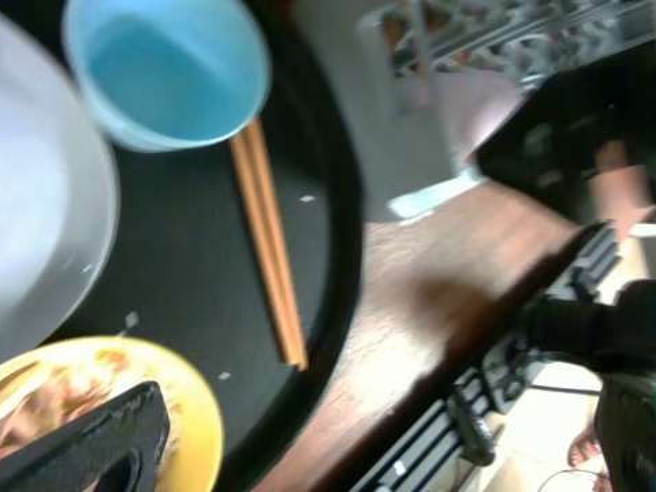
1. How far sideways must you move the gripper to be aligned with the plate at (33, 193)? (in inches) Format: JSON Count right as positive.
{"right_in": -7.0}
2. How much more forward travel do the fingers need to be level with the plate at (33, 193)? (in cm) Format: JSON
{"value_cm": 14.1}
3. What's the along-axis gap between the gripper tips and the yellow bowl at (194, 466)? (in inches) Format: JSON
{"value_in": 3.6}
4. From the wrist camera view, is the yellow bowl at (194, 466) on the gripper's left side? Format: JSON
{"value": true}
